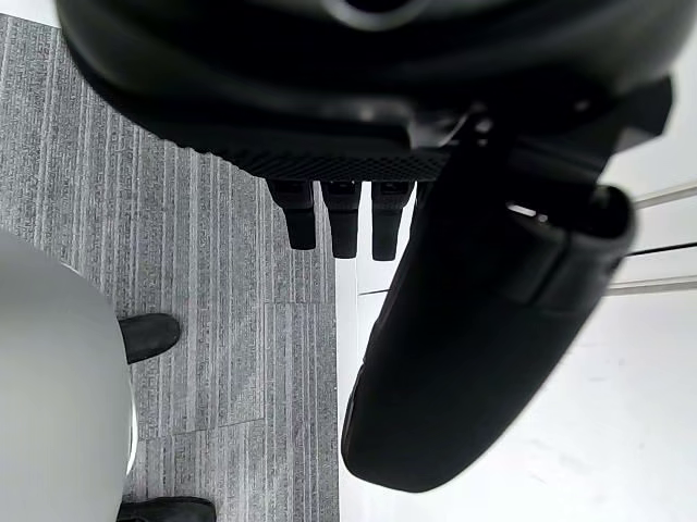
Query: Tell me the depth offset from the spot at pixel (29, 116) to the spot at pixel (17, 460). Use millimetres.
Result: -356 mm.
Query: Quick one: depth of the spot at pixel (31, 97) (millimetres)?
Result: 467 mm.
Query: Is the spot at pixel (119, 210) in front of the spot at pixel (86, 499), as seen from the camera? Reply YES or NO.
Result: NO.
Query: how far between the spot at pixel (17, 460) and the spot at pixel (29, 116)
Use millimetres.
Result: 596 mm.
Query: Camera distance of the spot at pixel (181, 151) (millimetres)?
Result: 566 mm.
